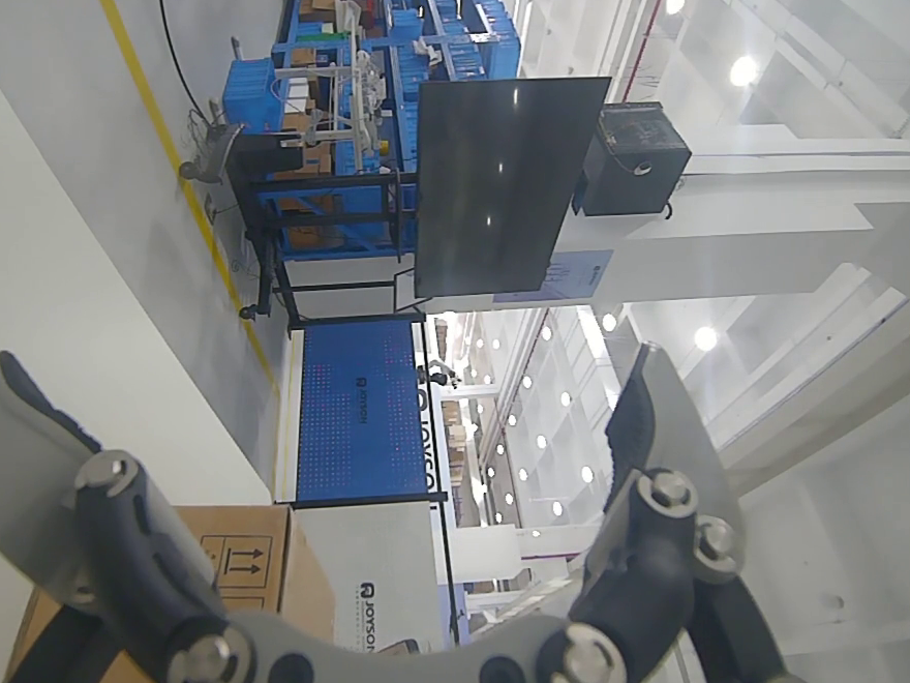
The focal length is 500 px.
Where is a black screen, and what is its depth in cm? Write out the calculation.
Position in the image: (503, 182)
Opposite edges: (418, 185), (574, 189)
Apparent size = sqrt((574 - 418)^2 + (189 - 185)^2) = 156 px
Physical size: about 78.4 cm
Distance = focal length * physical size / apparent size = 500 * 78.4 / 156 = 251.3 cm
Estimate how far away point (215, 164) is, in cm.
215.0
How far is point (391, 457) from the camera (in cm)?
341.2
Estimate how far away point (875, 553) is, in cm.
397.7
